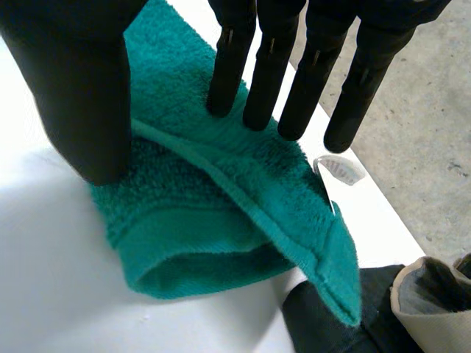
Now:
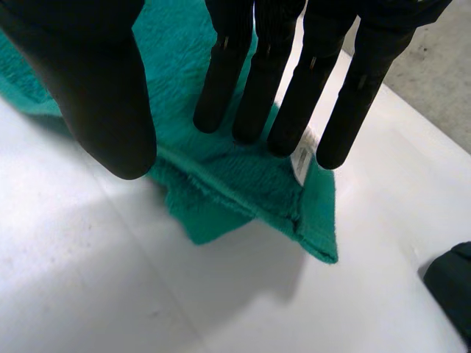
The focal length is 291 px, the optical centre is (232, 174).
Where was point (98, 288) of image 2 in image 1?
out of view
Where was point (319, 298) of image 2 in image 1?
[114, 318]
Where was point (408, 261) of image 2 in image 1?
[273, 282]
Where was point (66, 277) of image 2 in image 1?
out of view
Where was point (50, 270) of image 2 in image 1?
out of view
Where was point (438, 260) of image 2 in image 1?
[302, 286]
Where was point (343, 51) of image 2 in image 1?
hidden
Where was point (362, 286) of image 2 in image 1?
[194, 307]
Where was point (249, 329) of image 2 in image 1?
out of view
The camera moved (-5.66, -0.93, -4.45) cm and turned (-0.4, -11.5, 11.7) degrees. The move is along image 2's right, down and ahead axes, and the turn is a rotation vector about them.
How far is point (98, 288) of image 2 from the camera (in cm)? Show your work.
Match in image 1: out of view, so can't triangulate
Estimated depth ≈ 11.3 cm
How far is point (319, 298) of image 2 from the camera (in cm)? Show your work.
Match in image 1: (114, 318)
Lens distortion: small
Corrected for the turn = (114, 318) rotated by (0.4, 11.5, -11.7) degrees = (207, 323)
Disparity in x = 207 - 319 = -112 px
Pixels from centre = 207 - 232 = -25 px
Depth = (focal length · move right - pixels from centre · move ahead) / disparity = (291 · (-5.66) - (-25) · (-4.45)) / (-112) = (-1647.06 - 111.25) / (-112) = -1758.31 / (-112) = 15.7 cm
